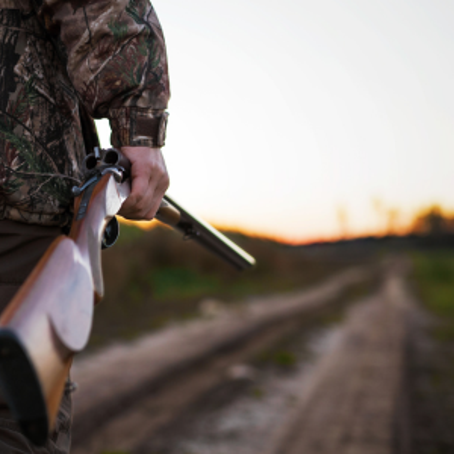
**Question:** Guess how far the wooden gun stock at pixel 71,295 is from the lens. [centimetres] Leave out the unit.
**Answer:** 96.1

